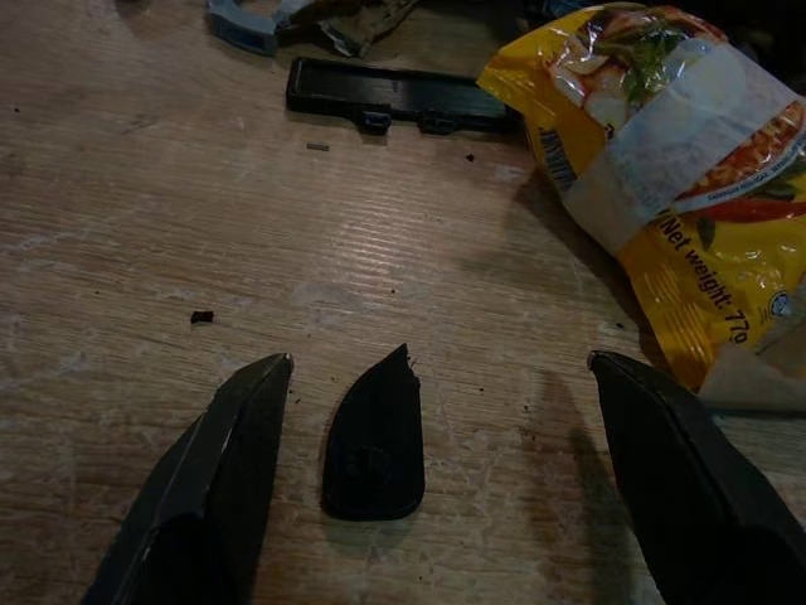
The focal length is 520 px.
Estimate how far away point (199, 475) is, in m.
0.067
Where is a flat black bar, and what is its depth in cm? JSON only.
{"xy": [397, 93], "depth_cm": 18.9}
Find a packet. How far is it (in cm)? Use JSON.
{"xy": [680, 189], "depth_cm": 12.7}
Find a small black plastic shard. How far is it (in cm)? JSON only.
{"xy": [374, 436], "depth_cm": 10.8}
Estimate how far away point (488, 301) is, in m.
0.140
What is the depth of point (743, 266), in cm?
12.0
